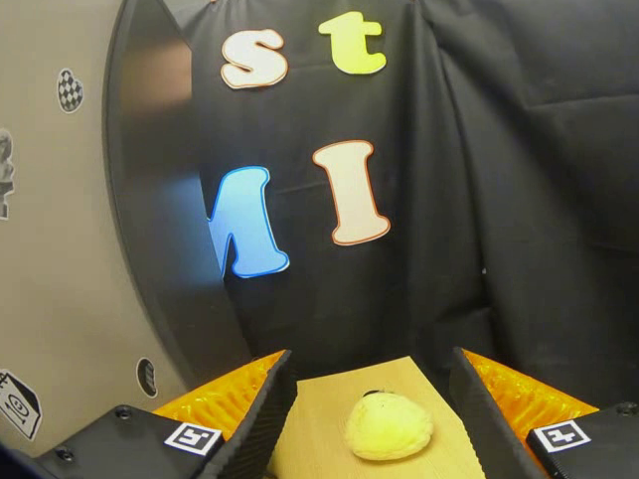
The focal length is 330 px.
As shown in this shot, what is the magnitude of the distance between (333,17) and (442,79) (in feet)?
1.411

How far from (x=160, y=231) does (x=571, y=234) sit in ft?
2.601

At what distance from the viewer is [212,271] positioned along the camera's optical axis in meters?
0.580

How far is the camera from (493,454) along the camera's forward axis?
70mm

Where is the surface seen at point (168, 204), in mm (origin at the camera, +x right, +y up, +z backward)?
(-215, 53, -413)

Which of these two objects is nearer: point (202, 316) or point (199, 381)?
point (199, 381)

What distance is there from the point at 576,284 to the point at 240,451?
0.789 meters

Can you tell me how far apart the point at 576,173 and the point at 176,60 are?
2.774 feet

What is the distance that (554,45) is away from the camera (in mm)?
449

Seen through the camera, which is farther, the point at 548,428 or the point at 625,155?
the point at 625,155

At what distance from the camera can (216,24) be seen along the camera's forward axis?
716 millimetres

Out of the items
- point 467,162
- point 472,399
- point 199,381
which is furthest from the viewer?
point 467,162

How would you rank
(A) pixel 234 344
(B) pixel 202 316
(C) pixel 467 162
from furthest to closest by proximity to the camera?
1. (C) pixel 467 162
2. (A) pixel 234 344
3. (B) pixel 202 316

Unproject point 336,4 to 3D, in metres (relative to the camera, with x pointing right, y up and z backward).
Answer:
(0.014, 0.879, -0.788)

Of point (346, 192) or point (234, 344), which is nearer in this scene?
point (234, 344)

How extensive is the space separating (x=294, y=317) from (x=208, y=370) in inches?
18.94

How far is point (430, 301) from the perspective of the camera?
35.02 inches

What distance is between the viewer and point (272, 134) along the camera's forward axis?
0.814 m

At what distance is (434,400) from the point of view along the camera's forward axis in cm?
63.7

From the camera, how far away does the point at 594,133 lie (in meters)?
0.444

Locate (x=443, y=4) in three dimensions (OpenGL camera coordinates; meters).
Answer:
(0.357, 0.857, -0.698)

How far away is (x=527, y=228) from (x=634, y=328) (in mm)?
406

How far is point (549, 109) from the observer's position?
52.8 cm
